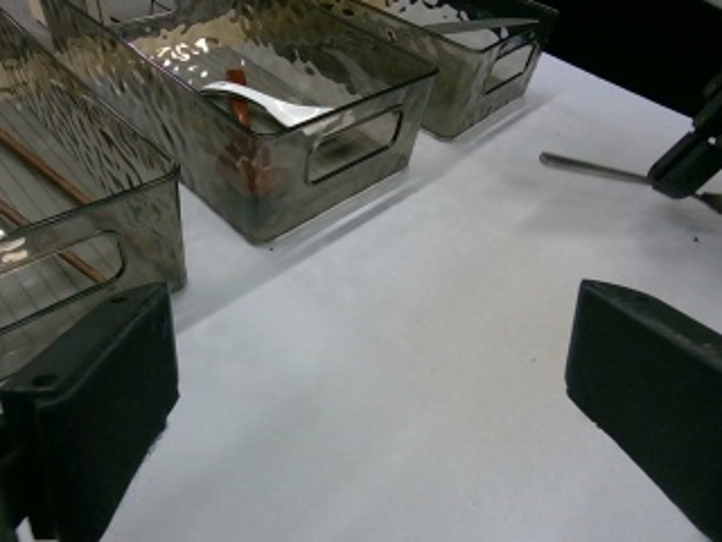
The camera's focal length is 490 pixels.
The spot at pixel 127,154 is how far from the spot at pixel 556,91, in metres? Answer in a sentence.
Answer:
The estimated distance from the spot at pixel 127,154 to the spot at pixel 556,91 is 0.434 m.
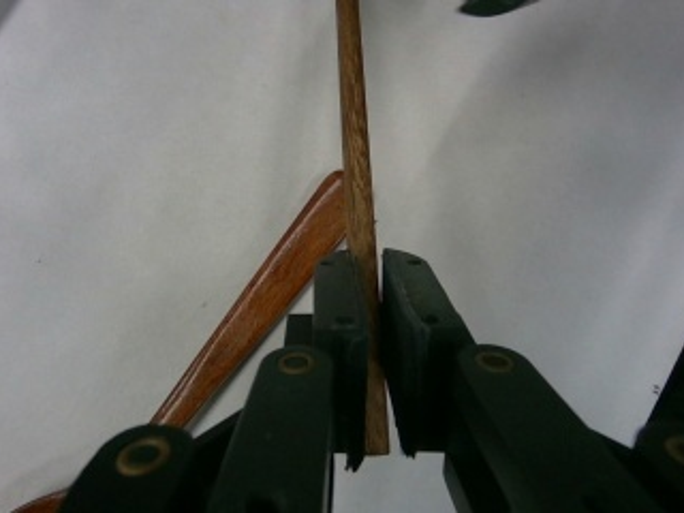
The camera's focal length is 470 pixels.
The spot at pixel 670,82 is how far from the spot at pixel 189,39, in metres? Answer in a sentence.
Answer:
The estimated distance from the spot at pixel 670,82 to the spot at pixel 189,39 is 0.165 m.
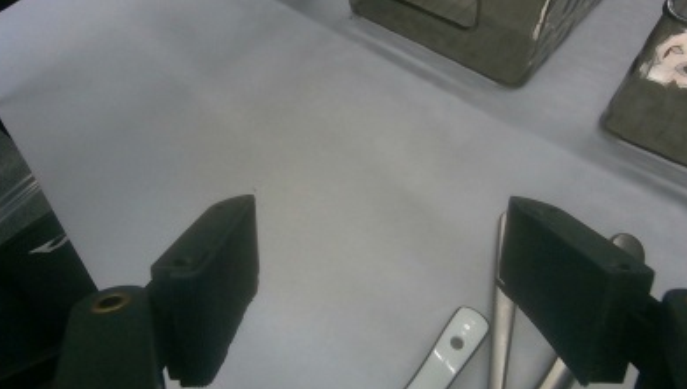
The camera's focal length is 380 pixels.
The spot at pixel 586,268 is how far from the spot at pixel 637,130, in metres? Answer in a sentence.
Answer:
The estimated distance from the spot at pixel 586,268 to the spot at pixel 637,130 is 0.174 m.
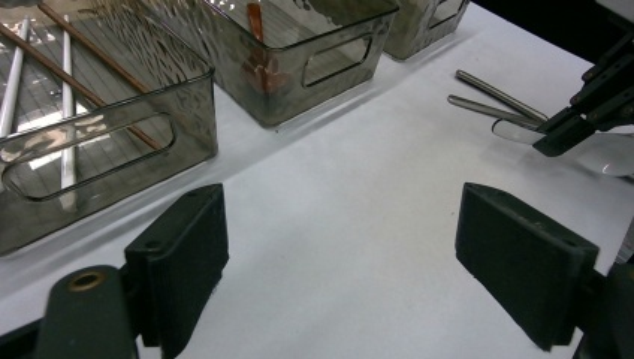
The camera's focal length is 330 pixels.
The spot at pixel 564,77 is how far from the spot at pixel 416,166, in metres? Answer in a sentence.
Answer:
The estimated distance from the spot at pixel 564,77 to the spot at pixel 416,166 is 0.309 m.
